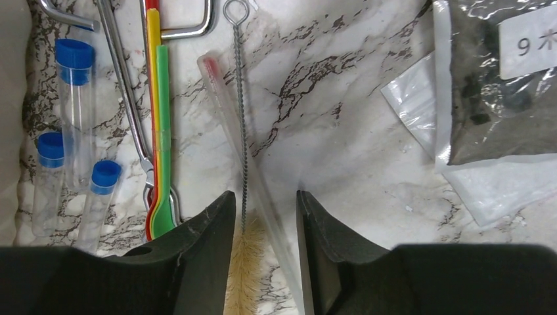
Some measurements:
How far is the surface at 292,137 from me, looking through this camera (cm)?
~13.7 cm.
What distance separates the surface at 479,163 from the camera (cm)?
~12.6 cm.
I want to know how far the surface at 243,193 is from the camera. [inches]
~6.2 in.
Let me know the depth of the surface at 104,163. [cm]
~15.5 cm.
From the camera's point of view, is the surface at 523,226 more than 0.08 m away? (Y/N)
Y.
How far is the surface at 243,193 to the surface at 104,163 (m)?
~0.078 m.
